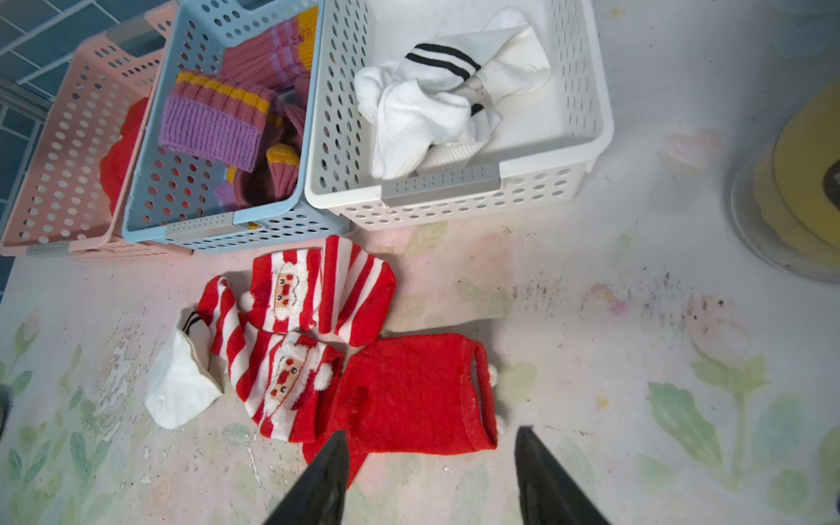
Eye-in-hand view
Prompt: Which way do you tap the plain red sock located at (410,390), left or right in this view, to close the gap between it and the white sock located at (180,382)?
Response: Left

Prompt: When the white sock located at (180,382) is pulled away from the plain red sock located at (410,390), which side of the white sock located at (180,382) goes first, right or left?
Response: Left

